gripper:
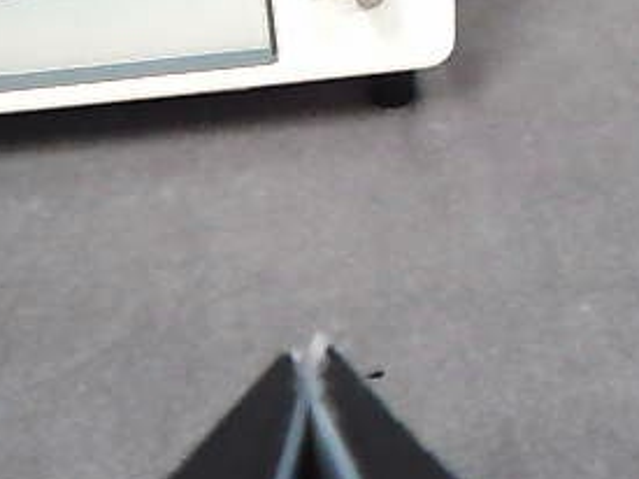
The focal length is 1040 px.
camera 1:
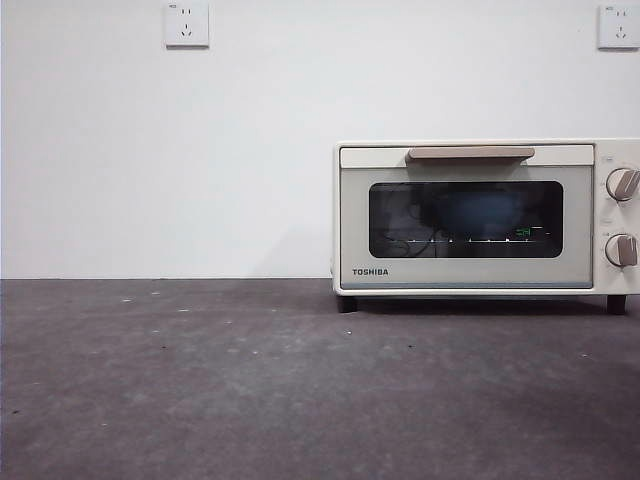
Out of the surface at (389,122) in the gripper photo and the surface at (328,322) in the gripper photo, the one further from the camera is the surface at (389,122) in the gripper photo.
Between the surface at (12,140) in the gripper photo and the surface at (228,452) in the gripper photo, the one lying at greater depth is the surface at (12,140) in the gripper photo.
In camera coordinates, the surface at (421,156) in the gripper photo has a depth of 378 millimetres.
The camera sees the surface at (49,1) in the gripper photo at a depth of 351 millimetres.
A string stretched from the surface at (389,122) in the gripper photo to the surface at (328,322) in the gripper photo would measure 112 millimetres.
